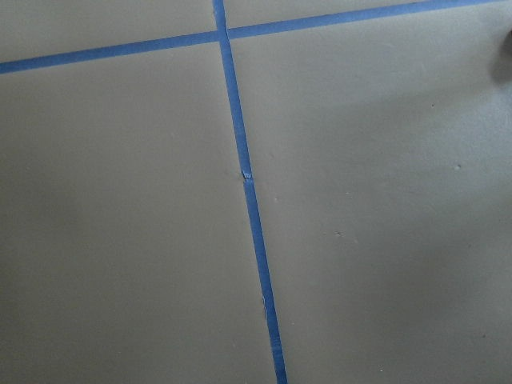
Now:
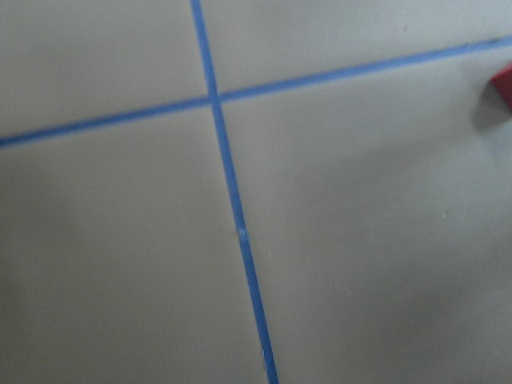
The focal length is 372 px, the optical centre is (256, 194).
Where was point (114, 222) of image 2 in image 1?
[113, 158]
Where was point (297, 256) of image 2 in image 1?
[303, 203]
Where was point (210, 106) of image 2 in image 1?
[218, 40]
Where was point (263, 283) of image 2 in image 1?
[267, 229]
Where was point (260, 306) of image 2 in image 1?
[262, 252]
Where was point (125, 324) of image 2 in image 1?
[121, 264]
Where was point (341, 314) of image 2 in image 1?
[345, 265]
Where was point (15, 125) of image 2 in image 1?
[12, 50]
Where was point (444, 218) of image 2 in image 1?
[456, 171]
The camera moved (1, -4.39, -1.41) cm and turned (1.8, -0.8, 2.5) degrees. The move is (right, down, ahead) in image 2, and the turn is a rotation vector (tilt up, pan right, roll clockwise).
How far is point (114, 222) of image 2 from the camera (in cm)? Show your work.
Same point in image 1: (113, 158)
Lens distortion: small
With the camera's turn undone = (113, 158) rotated by (-1.8, 0.8, -2.5) degrees = (118, 176)
Disparity in y = 176 - 222 = -46 px
Pixels from centre = 176 - 194 = -18 px
Depth = (focal length × move down - pixels from centre × move ahead) / disparity = (372 × (-4.39) - (-18) × (-1.41)) / (-46) = (-1633.08 - 25.38) / (-46) = -1658.46 / (-46) = 36.1 cm
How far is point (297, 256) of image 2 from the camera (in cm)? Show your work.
Same point in image 1: (303, 203)
Lens distortion: small
With the camera's turn undone = (303, 203) rotated by (-1.8, 0.8, -2.5) degrees = (309, 213)
Disparity in y = 213 - 256 = -43 px
Pixels from centre = 213 - 194 = 19 px
Depth = (focal length × move down - pixels from centre × move ahead) / disparity = (372 × (-4.39) - 19 × (-1.41)) / (-43) = (-1633.08 - (-26.79)) / (-43) = -1606.29 / (-43) = 37.4 cm
